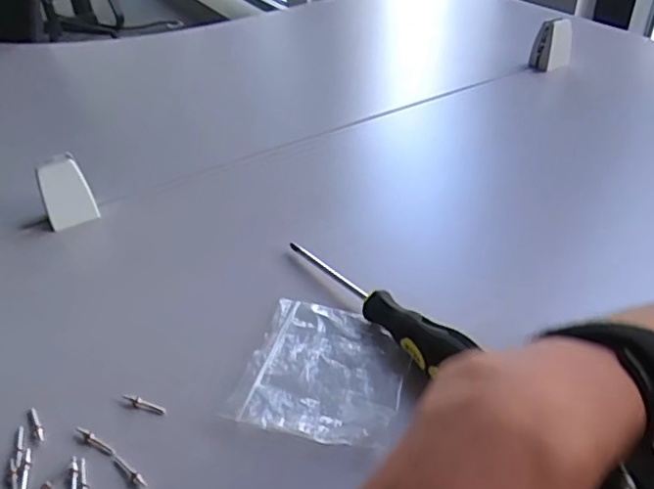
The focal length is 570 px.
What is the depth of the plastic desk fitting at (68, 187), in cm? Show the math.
Edge pixels: (55, 156), (78, 225)
Real size ≈ 6.4 cm
Size in pixels = √((78 − 55)² + (225 − 156)²) = 73 px
Distance = focal length × real size / size in pixels = 570 × 6.4 / 73 = 50.0 cm
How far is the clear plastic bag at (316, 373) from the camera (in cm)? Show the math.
Edge pixels: (248, 361), (400, 402)
Real size ≈ 10.3 cm
Size in pixels = √((400 − 248)² + (402 − 361)²) = 157 px
Distance = focal length × real size / size in pixels = 570 × 10.3 / 157 = 37.4 cm
